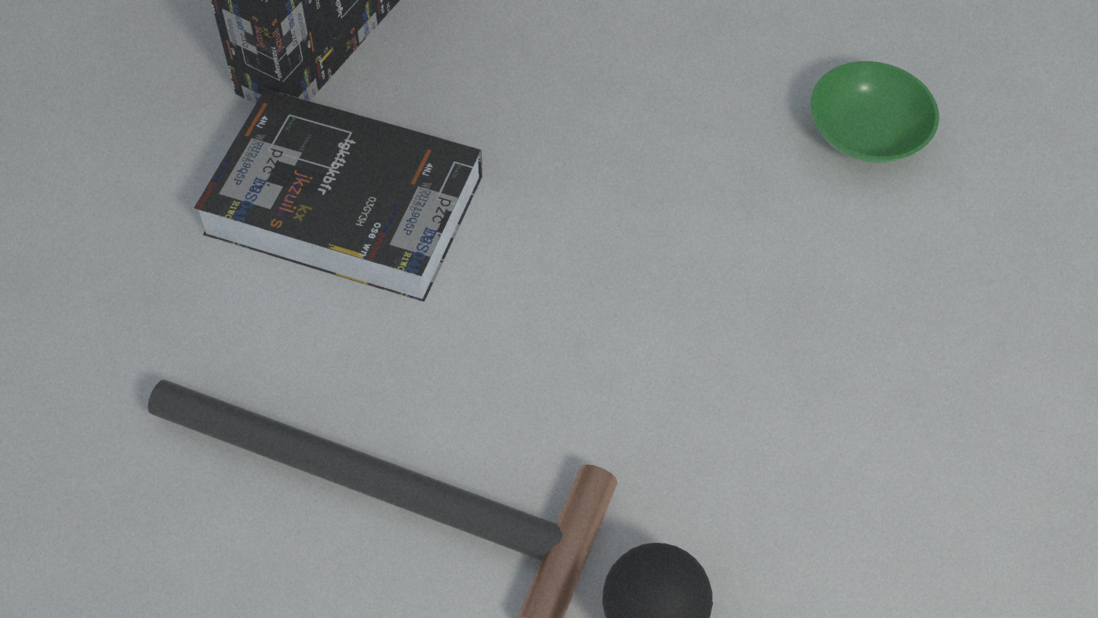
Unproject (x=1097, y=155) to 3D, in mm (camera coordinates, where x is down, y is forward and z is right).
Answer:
(-119, 1061, 426)

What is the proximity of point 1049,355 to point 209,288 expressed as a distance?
0.599 meters

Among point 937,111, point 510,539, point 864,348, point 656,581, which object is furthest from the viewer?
point 937,111

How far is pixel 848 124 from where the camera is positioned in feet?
3.504

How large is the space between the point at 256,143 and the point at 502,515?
1.133ft

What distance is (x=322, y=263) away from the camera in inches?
38.73

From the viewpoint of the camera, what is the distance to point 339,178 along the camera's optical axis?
3.256 ft

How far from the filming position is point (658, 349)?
3.152 feet

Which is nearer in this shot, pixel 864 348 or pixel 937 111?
pixel 864 348

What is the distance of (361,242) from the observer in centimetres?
96.3

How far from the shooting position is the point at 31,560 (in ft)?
2.850

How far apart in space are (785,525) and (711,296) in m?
0.181

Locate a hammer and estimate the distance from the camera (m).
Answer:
[416, 491], 0.872 m

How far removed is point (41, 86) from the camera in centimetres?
107.7

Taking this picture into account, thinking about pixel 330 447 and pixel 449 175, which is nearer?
pixel 330 447

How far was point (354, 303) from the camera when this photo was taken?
0.976 meters

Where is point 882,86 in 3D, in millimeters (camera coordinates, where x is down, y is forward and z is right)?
(-175, 1077, 263)

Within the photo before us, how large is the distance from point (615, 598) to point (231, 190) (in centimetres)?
41.0
